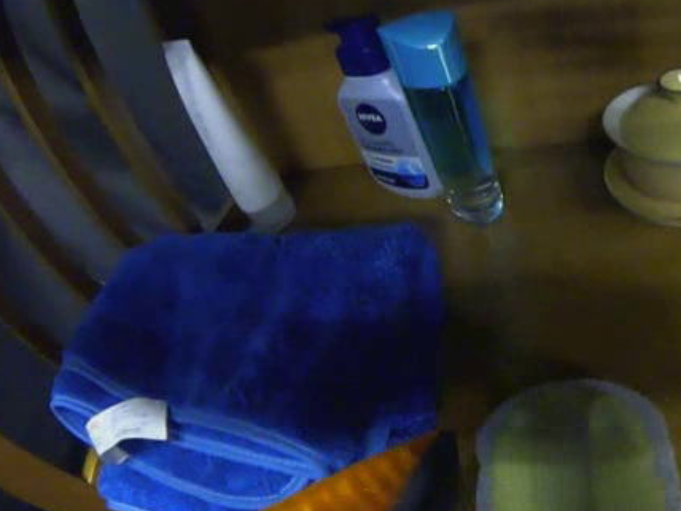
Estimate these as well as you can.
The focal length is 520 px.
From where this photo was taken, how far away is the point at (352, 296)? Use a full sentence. Judging by eye, the point at (352, 296) is 0.223 m from the camera.
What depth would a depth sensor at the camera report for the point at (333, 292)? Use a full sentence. The estimated depth of the point at (333, 292) from the camera is 0.227 m.
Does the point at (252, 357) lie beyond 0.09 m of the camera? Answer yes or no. Yes
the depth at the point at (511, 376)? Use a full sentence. The distance between the lens and the point at (511, 376) is 0.221 m.
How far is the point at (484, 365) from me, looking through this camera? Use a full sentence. The estimated depth of the point at (484, 365) from the camera is 0.233 m.
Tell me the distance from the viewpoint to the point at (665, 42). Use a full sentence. The camera is separated from the point at (665, 42) by 0.232 m.
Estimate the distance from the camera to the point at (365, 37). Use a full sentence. The point at (365, 37) has a depth from the camera of 0.263 m.
